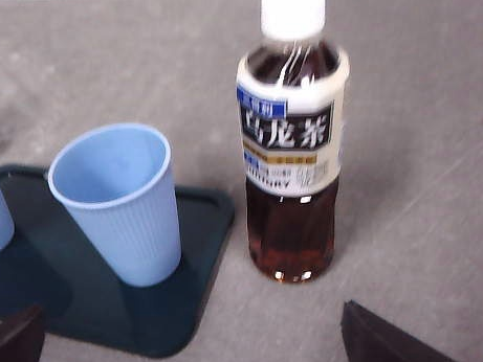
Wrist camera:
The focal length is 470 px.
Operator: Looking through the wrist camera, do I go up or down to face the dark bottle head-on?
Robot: In the picture, up.
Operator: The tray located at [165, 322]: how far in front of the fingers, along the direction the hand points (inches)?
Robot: 7.4 inches forward.
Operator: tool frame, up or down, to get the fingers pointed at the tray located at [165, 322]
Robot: It's down.
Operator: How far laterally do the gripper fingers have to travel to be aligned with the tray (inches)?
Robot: Best guess: 0.8 inches left.
